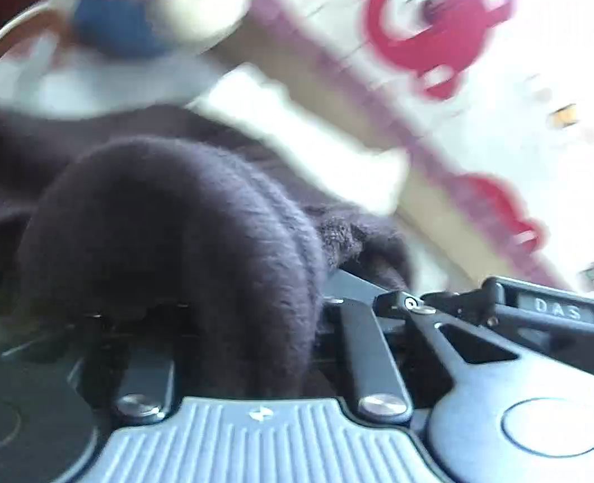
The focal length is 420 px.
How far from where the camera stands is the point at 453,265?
0.744m

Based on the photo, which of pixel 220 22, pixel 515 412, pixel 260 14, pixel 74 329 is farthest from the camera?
pixel 260 14

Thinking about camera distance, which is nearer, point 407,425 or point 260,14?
point 407,425

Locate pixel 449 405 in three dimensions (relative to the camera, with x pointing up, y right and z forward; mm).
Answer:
(-29, 27, 67)

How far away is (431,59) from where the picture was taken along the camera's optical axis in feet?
2.046

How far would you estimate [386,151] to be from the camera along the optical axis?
71.3 cm

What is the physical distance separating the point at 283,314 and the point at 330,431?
0.034 meters

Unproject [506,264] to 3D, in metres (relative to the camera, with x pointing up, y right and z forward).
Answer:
(-0.049, 0.385, 0.702)

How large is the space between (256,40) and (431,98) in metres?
0.338

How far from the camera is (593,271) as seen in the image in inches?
24.92

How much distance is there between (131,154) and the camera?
96 mm

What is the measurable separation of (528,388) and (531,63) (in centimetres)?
67.7

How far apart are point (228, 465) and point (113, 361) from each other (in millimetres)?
43

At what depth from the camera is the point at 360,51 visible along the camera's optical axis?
66.0cm

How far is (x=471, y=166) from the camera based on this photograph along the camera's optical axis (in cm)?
66.5

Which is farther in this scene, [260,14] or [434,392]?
[260,14]

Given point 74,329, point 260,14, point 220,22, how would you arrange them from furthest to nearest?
point 260,14
point 220,22
point 74,329

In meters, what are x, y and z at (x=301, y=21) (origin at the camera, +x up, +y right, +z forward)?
(0.387, 0.014, 0.669)

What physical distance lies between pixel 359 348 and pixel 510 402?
0.114ft

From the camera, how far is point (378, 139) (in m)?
0.710

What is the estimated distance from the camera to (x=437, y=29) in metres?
0.601

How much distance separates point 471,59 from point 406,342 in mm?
647

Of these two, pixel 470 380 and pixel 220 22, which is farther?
pixel 220 22
